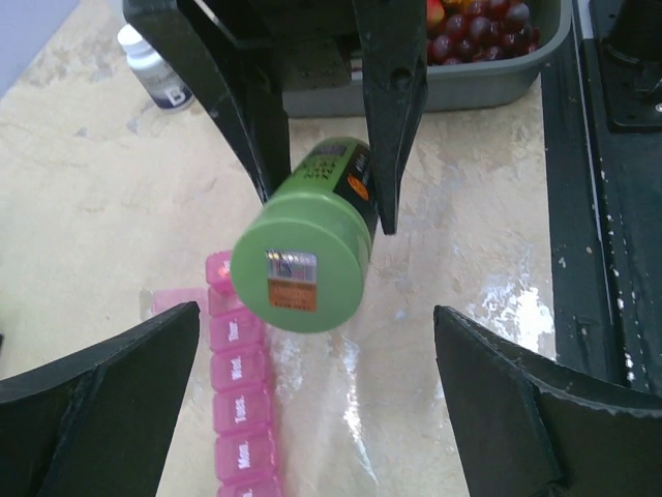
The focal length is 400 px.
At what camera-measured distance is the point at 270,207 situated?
0.481 feet

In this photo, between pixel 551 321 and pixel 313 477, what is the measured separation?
19.5cm

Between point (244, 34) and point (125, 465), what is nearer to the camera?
point (125, 465)

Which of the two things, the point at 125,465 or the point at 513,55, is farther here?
the point at 513,55

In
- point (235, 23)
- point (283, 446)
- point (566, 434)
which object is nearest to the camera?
point (566, 434)

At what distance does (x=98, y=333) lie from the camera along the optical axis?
34.5cm

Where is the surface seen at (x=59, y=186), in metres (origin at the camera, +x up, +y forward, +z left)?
(0.073, 0.449, 0.313)

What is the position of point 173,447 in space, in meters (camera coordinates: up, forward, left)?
(-0.141, 0.287, 0.118)

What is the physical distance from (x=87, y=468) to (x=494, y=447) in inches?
3.50

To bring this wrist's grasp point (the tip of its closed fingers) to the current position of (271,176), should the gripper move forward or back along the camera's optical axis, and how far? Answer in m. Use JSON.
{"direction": "forward", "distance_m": 0.042}

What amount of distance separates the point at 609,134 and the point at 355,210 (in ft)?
1.023

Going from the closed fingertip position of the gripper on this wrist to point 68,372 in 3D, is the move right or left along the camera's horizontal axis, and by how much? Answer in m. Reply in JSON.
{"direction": "left", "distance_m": 0.050}

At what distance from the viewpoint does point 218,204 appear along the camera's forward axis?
39.2 centimetres

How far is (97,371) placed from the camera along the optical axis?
0.087m

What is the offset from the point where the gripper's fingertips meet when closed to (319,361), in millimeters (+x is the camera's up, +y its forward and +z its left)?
(-57, 150, 6)

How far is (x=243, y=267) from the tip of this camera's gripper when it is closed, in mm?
32

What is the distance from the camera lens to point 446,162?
0.367m

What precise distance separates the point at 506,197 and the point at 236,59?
0.255 meters

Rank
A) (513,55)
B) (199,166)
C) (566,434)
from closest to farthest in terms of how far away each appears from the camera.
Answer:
(566,434) → (513,55) → (199,166)

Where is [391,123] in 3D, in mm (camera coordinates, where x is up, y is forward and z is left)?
(51, 160, -21)

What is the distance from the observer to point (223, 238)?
37.1 centimetres

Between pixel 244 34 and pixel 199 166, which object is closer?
pixel 244 34

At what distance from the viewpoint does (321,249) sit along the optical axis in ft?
0.446

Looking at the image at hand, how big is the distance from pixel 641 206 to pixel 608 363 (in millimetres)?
128

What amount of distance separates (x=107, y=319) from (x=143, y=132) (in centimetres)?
23.3

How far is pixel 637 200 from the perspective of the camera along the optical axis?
1.017 feet

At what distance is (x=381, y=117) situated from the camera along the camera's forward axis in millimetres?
159
